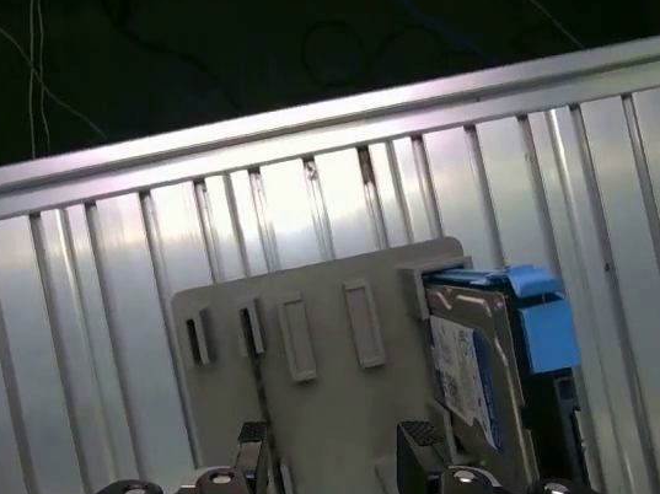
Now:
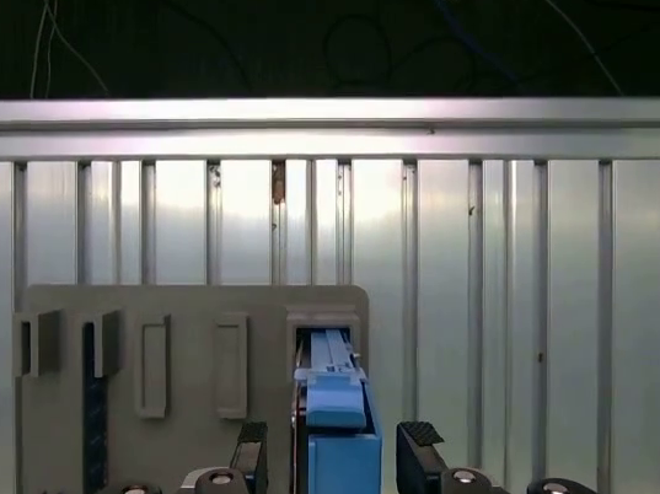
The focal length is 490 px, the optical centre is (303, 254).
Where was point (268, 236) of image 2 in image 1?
[366, 211]
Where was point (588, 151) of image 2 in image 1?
[610, 90]
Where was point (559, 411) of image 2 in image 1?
[634, 306]
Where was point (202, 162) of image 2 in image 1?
[299, 161]
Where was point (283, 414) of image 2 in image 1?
[413, 355]
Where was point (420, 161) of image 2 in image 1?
[478, 125]
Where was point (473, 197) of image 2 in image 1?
[525, 145]
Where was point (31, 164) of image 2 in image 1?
[153, 190]
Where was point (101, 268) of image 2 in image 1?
[231, 266]
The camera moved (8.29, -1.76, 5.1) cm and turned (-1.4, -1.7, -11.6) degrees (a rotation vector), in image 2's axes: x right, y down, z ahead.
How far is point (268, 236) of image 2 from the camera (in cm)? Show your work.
Same point in image 1: (366, 211)
Lens distortion: small
Corrected for the turn = (366, 211) rotated by (1.4, 1.7, 11.6) degrees = (390, 214)
Parallax in x = 390 − 268 = 122 px
Pixels from centre = 390 − 303 = 87 px
Depth = (focal length × move right − pixels from centre × move ahead) / parallax = (490 × 8.29 − 87 × 5.1) / 122 = (4062.1 − 443.7) / 122 = 3618.4 / 122 = 29.7 cm
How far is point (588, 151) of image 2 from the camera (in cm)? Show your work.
Same point in image 1: (610, 90)
Lens distortion: small
Corrected for the turn = (610, 90) rotated by (1.4, 1.7, 11.6) degrees = (662, 142)
Parallax in x = 662 − 588 = 74 px
Pixels from centre = 662 − 303 = 359 px
Depth = (focal length × move right − pixels from centre × move ahead) / parallax = (490 × 8.29 − 359 × 5.1) / 74 = (4062.1 − 1830.9) / 74 = 2231.2 / 74 = 30.2 cm
